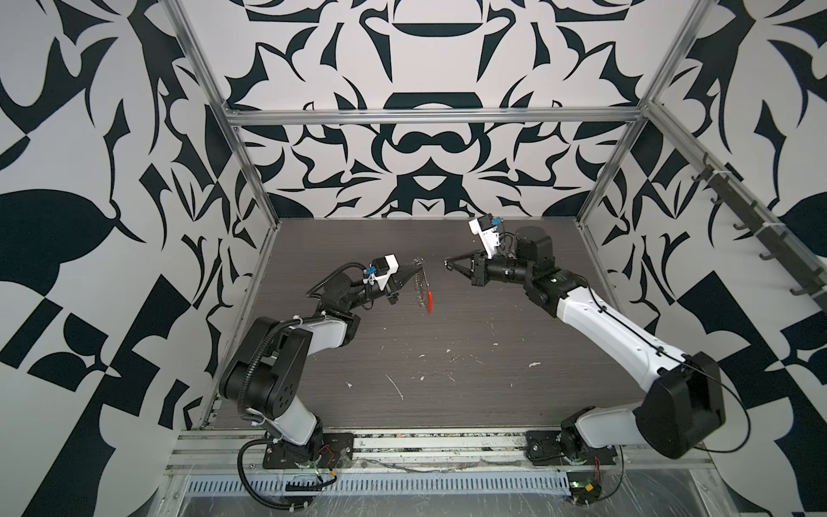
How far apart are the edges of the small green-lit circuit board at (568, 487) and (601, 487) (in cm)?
6.8
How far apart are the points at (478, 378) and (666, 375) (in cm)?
50.2
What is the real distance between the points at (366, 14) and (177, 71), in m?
0.476
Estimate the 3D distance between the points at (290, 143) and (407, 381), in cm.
80.8
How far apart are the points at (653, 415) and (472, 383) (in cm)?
46.9
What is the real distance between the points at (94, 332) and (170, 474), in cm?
38.4
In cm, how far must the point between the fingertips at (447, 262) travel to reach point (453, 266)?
2.0
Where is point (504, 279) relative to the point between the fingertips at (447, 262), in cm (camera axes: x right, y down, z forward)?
11.0, 3.5, -7.9
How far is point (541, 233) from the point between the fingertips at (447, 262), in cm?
22.6
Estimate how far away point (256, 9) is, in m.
0.766
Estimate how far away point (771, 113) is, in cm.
62.6
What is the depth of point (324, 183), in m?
1.157
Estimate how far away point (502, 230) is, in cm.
68.3
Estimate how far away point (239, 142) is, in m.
1.013
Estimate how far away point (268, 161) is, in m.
1.091
